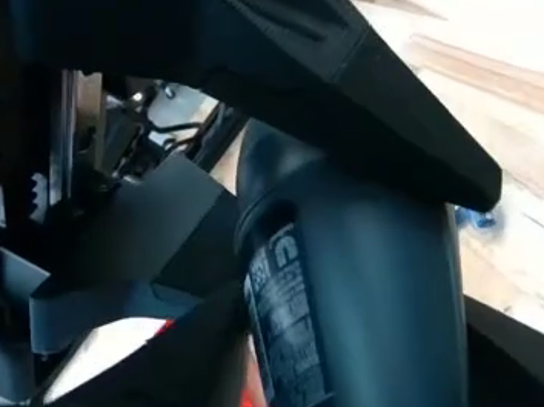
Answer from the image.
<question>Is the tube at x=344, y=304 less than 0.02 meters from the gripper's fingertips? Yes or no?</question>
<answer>no</answer>
